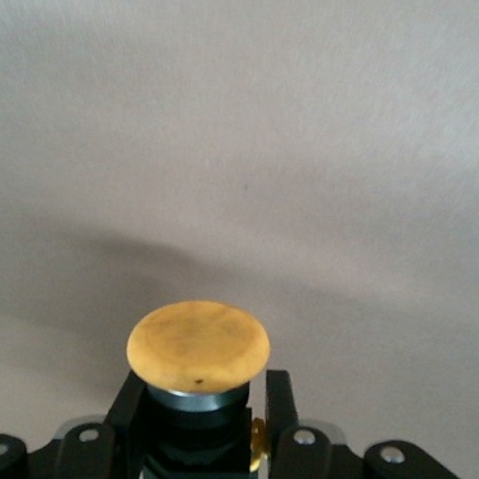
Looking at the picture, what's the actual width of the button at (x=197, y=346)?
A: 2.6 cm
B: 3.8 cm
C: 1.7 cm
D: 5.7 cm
B
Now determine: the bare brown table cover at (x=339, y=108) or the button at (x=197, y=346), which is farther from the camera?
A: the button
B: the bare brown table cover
B
